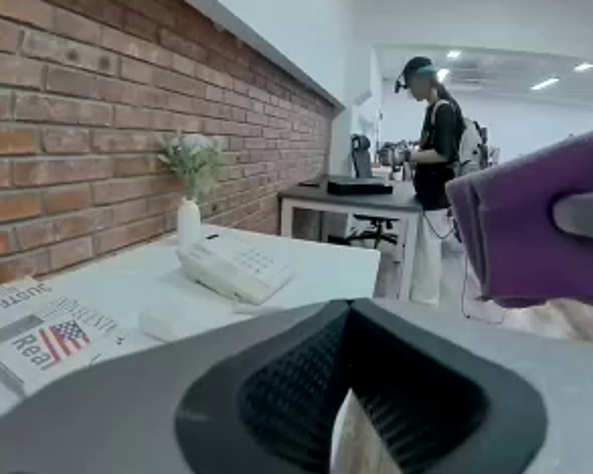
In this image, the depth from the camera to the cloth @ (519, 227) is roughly 17.2 cm.
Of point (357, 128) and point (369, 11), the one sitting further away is point (357, 128).
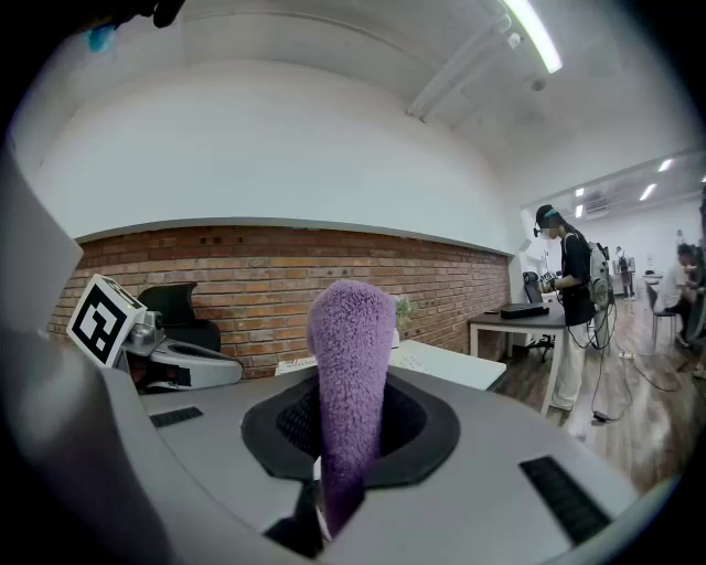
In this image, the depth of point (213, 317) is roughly 62.5 cm.
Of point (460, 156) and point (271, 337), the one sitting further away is point (460, 156).
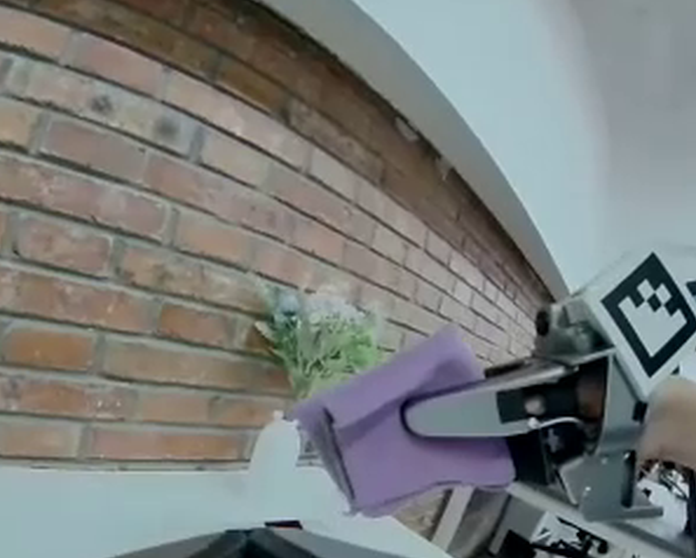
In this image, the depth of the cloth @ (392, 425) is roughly 23.1 cm.
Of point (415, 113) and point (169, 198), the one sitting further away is point (415, 113).
